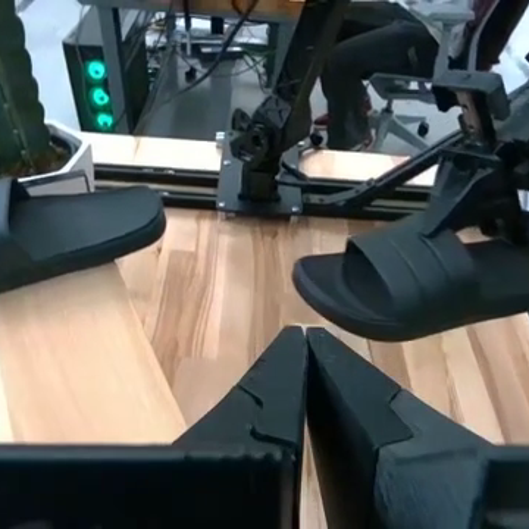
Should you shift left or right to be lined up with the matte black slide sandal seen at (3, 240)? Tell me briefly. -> Confirmed: left.
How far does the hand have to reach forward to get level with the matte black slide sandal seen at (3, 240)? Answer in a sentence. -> The matte black slide sandal seen at (3, 240) is 24.3 cm ahead.
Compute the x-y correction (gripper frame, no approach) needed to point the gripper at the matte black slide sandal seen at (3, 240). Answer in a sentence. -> To line the gripper up with the matte black slide sandal seen at (3, 240) in its own frame, it should move 20.9 cm to the left and 4.5 cm down.
